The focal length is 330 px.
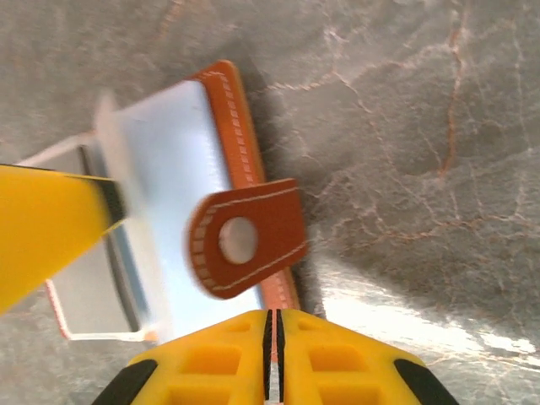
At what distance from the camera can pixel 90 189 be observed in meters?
0.079

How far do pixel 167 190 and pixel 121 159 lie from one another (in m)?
0.024

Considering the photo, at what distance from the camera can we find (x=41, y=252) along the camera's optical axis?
6.4 cm

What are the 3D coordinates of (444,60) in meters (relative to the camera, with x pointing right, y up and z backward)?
(0.045, 0.037, -0.086)

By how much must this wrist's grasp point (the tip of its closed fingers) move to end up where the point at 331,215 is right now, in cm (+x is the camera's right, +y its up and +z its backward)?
(1.9, 3.0, -1.6)

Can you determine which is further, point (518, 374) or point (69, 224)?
point (518, 374)

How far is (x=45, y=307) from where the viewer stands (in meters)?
0.208

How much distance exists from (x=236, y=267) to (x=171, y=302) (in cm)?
7.7

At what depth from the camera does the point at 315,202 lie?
11.1 cm

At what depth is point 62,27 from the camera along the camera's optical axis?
0.150m

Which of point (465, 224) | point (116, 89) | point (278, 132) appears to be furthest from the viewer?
point (116, 89)

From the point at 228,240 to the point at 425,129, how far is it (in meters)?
0.063

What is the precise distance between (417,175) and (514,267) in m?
0.035

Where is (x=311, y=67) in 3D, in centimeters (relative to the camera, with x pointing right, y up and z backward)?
(1.2, 4.1, -10.2)

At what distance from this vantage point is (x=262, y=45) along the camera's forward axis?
10.8cm

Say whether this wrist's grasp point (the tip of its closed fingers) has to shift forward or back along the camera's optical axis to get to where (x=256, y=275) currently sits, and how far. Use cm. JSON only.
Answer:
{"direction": "back", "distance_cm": 1.9}

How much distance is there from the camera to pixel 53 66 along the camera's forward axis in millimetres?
158

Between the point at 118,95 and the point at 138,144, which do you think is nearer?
the point at 138,144

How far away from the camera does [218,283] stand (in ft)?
0.209

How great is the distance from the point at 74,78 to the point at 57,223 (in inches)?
4.53

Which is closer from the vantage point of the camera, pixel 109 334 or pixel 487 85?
pixel 487 85

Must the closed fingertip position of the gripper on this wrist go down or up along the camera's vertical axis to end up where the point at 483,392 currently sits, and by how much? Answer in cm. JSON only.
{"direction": "down", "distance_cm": 2.3}

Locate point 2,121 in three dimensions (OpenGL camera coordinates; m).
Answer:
(-0.155, 0.045, -0.188)

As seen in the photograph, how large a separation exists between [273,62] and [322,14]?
0.020 metres

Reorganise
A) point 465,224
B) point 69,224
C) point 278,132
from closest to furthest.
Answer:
point 69,224 → point 465,224 → point 278,132

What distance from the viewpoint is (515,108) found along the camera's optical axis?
8.1cm

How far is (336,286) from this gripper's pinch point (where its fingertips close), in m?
0.030
